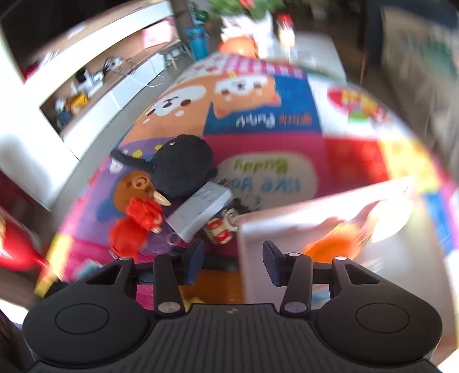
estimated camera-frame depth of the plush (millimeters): 249
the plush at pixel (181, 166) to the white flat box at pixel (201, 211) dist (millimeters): 59
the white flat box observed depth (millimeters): 238
